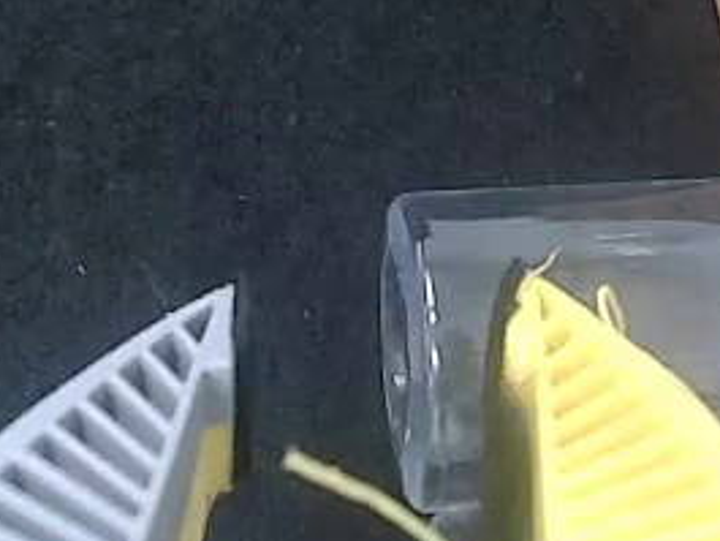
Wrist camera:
the point at <688, 534> / the point at <267, 330> distance (centimeters) = 11
the point at <373, 28> distance from lens (centimeters) = 21
the point at <4, 88> depth value (centimeters) = 21
straight-line distance the point at <110, 471> to the point at <20, 390> (centimeters) = 9
measured depth of the point at <20, 390> (centimeters) = 19
